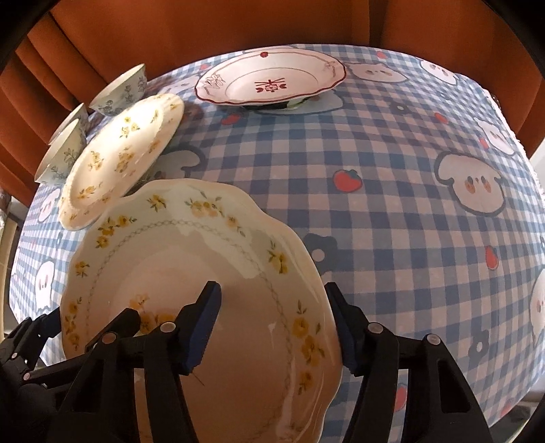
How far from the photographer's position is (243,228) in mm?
117

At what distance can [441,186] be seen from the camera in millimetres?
136

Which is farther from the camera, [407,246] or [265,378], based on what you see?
[407,246]

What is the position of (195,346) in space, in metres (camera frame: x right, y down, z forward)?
(-0.030, 0.045, 0.071)

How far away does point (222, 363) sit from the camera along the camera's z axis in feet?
0.356

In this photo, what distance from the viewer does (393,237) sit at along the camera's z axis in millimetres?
128

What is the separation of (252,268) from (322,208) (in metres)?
0.065

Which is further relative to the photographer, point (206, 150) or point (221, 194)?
point (206, 150)

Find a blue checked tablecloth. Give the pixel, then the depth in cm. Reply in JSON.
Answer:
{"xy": [391, 190], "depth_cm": 14.2}

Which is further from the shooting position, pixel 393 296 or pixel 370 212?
pixel 370 212

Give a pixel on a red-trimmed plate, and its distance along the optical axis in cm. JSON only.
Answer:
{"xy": [268, 79], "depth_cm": 22.0}

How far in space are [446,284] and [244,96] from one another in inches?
10.62

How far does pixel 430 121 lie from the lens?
16.9 centimetres

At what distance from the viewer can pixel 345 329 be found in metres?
0.076

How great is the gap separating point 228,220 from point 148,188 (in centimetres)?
6.7

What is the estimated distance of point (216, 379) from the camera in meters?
0.104

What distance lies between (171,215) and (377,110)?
230mm

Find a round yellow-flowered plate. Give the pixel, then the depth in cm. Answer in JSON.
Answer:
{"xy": [119, 157], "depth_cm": 20.6}

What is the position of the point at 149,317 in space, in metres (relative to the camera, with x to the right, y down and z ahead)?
(-0.087, 0.060, 0.124)

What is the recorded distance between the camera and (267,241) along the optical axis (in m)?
0.108
